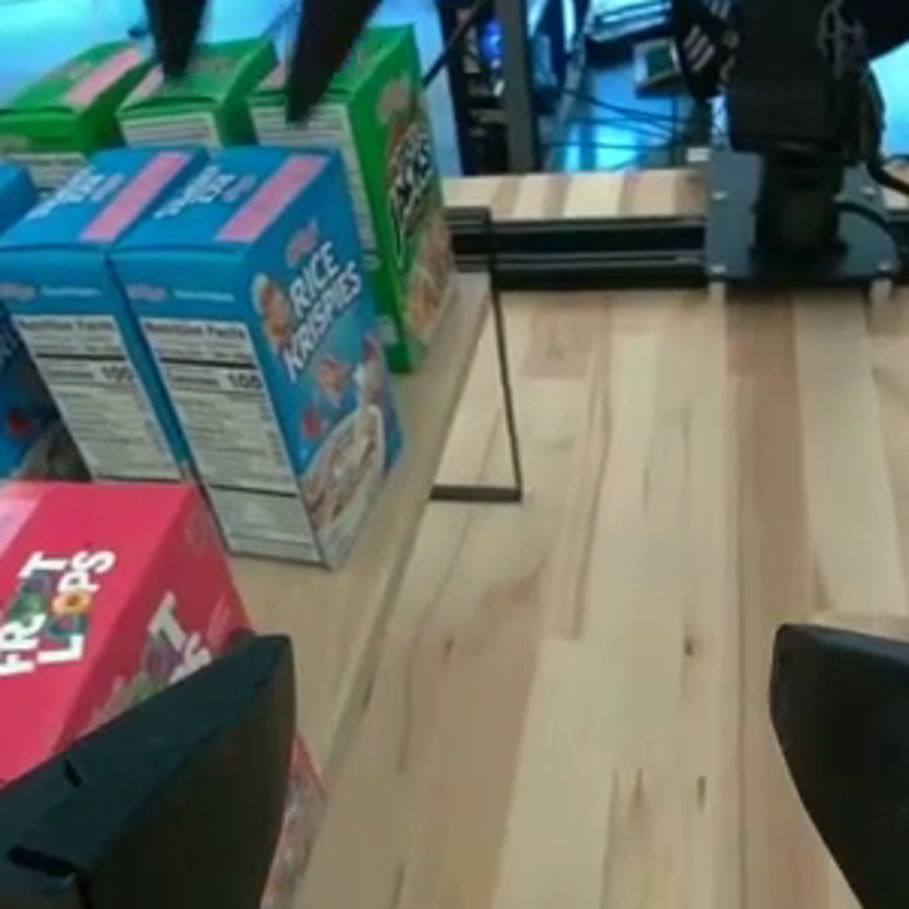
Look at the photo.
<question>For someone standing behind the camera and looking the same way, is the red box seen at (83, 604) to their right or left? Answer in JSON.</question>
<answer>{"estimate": "left"}</answer>
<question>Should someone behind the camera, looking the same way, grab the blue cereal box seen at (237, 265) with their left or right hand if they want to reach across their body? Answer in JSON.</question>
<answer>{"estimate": "right"}</answer>
